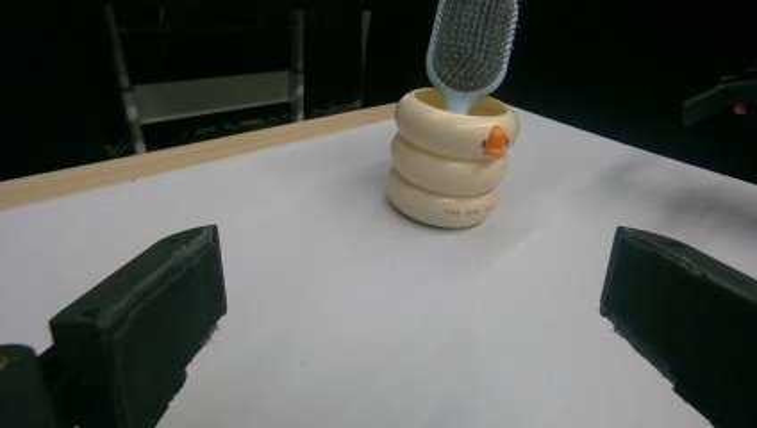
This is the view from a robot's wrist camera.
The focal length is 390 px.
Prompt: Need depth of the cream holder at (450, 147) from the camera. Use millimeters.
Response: 291 millimeters

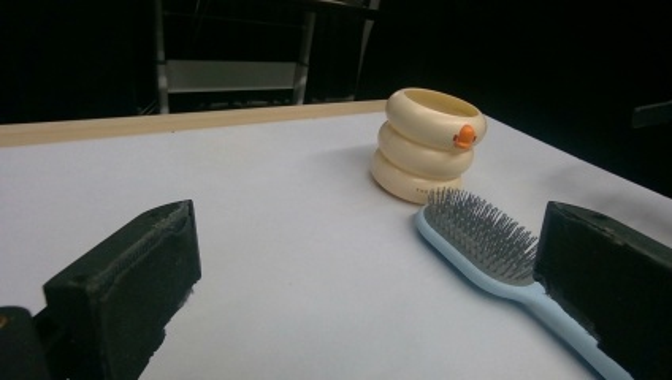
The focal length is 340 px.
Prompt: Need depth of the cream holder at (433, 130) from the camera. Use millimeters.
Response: 316 millimeters

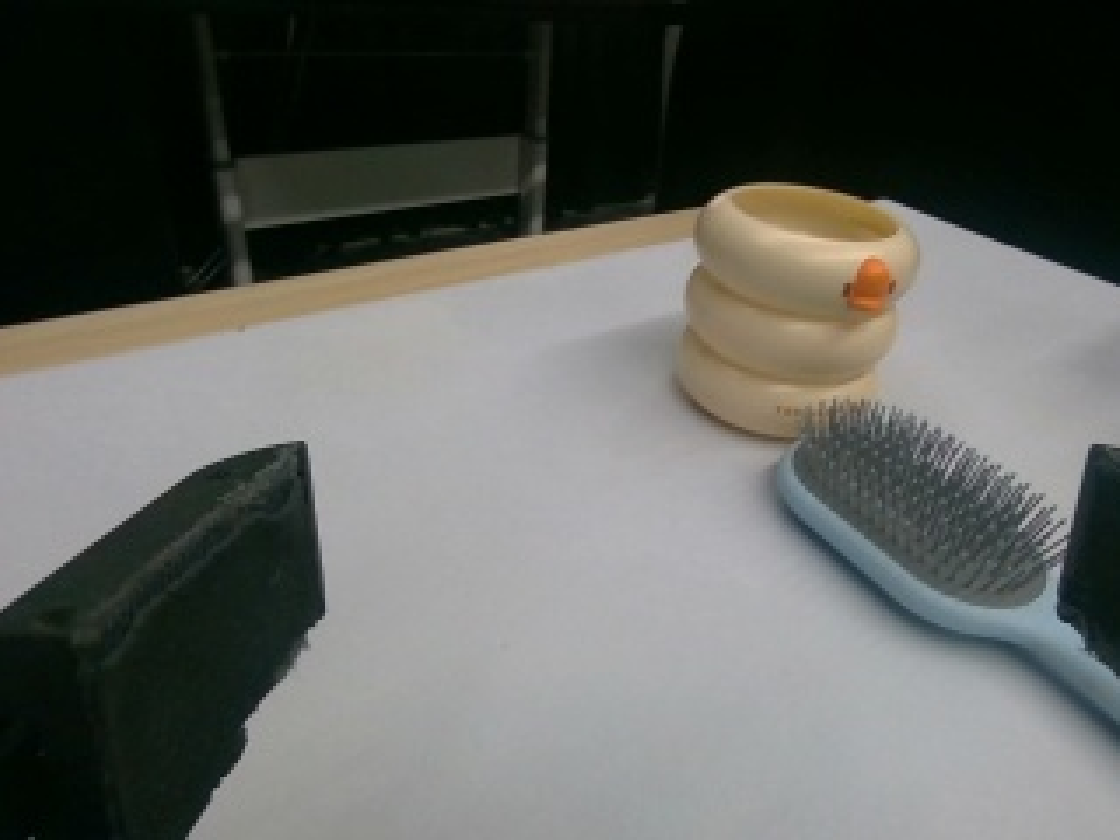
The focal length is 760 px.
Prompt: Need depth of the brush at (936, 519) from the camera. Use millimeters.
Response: 284 millimeters

